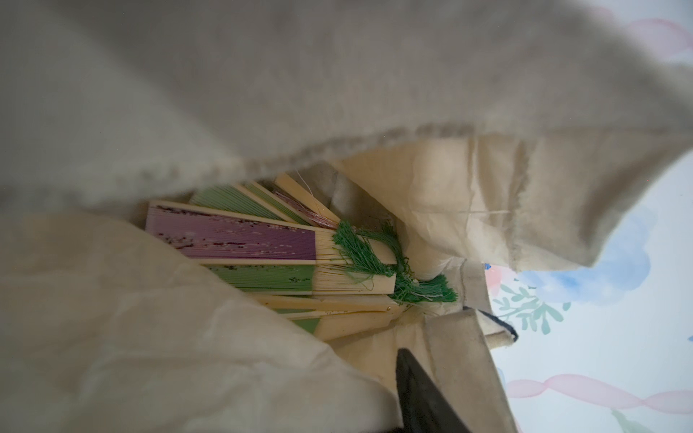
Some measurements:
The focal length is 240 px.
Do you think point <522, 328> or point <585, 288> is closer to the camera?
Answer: Point <585, 288>.
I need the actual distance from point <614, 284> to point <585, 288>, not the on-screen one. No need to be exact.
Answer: ~3 centimetres
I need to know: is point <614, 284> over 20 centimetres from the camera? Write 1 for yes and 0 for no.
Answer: 1
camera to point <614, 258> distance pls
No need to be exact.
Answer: Roughly 27 centimetres from the viewpoint.
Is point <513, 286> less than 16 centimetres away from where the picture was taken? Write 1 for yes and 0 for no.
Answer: 0
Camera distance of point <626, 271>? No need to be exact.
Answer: 27 centimetres.
